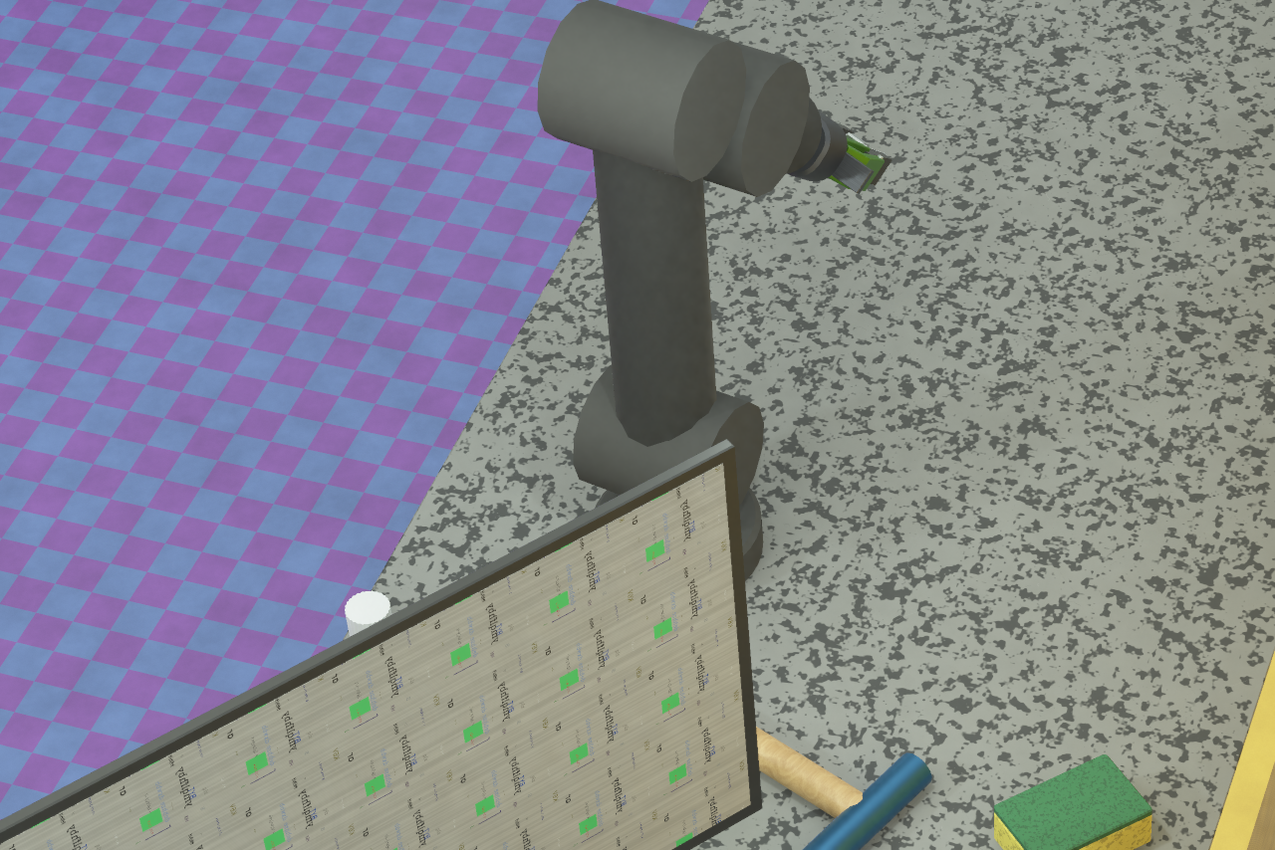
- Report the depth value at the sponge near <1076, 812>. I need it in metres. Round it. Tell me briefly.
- Roughly 2.4 m from the viewpoint.
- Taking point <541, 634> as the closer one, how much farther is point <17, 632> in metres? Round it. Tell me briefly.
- Point <17, 632> is 1.5 m farther back.
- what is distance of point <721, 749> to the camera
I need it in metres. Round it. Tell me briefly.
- Somewhere near 2.2 m.
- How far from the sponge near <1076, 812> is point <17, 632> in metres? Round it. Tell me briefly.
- roughly 1.5 m
